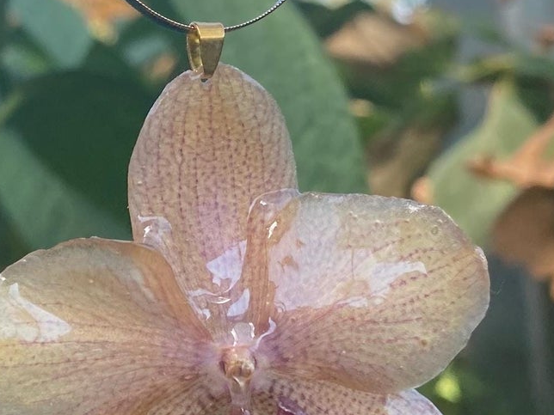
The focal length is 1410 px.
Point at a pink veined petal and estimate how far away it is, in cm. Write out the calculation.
Location: (207, 180)
Opposite edges: (193, 306), (224, 64)
Span in pixels = sqrt((224 - 193)**2 + (306 - 64)**2) = 244 px
Actual span ~ 3.2 cm
Distance = focal length * actual span / span in pixels = 1410 * 3.2 / 244 = 18.5 cm
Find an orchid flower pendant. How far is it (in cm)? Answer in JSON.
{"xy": [233, 359], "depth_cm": 17.8}
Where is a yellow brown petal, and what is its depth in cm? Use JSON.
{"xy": [83, 341], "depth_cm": 17.4}
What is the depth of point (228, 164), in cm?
18.7
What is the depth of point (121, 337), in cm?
17.6
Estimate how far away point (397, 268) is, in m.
0.17
